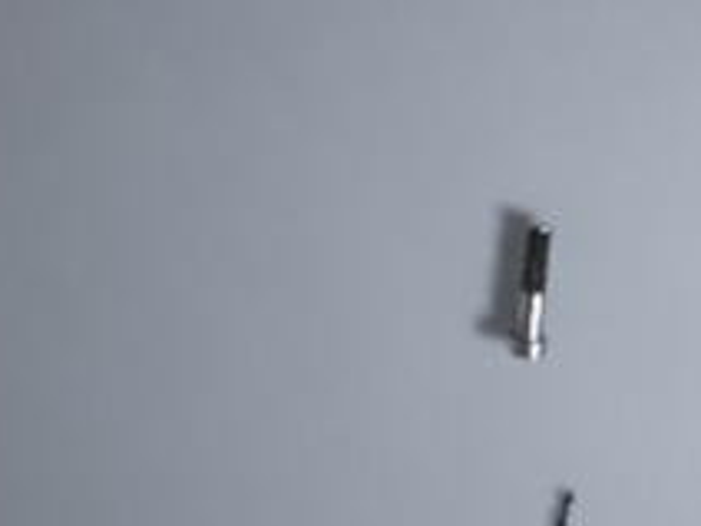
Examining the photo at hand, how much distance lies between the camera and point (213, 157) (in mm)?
414

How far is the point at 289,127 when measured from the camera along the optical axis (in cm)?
40.2

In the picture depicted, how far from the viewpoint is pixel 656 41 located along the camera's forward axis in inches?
13.80

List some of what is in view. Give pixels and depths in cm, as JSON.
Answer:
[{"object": "bolt", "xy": [534, 296], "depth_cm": 37.8}]

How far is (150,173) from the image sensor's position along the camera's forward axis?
0.42 metres
